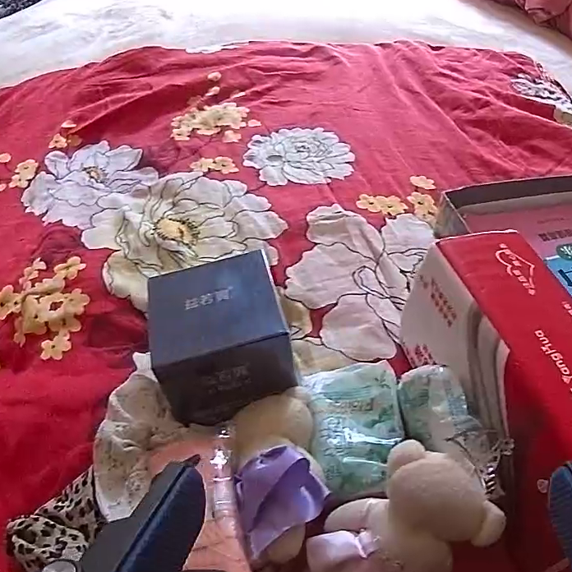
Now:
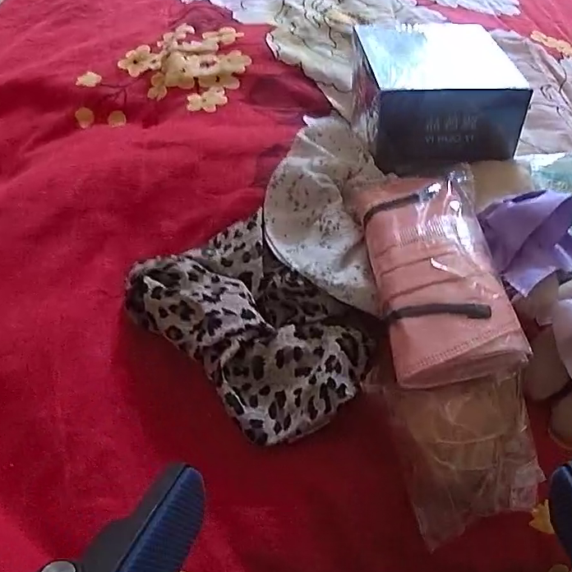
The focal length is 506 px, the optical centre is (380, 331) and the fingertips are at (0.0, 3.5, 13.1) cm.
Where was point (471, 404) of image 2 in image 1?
out of view
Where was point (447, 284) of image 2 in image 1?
[196, 552]
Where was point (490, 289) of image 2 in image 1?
[227, 555]
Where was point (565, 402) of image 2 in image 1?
out of view
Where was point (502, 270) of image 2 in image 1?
[248, 529]
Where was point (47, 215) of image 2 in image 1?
out of view
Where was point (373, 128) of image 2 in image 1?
[162, 391]
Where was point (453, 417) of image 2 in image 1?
out of view
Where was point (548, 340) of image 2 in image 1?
out of view
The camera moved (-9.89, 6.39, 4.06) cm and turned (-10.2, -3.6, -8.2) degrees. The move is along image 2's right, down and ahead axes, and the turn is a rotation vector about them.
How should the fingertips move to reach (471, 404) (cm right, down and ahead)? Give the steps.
In image 1: out of view, so can't triangulate
Depth by eye ~ 16.1 cm
Right of the camera = (x - centre x) * depth / focal length = (471 - 380) * 16.1 / 506 = 2.9 cm
Down from the camera = (y - centre y) * depth / focal length = (404 - 331) * 16.1 / 506 = 2.3 cm
From the fingertips = (right, down, depth) - fingertips = (2.9, 2.3, 16.1) - (0.0, 3.5, 13.1) = (2.9, -1.2, 3.0) cm
Would closing now pinch that exact spot? no
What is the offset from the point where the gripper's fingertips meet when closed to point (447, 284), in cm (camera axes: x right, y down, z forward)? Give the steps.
In image 1: (196, 552)
Lens distortion: too large to triangulate
Depth by eye ~ 17.0 cm
Right of the camera = (x - centre x) * depth / focal length = (447 - 380) * 17.0 / 506 = 2.3 cm
Down from the camera = (y - centre y) * depth / focal length = (284 - 331) * 17.0 / 506 = -1.6 cm
From the fingertips = (right, down, depth) - fingertips = (2.3, -1.6, 17.0) - (0.0, 3.5, 13.1) = (2.3, -5.1, 3.9) cm
Would closing now pinch that exact spot? no
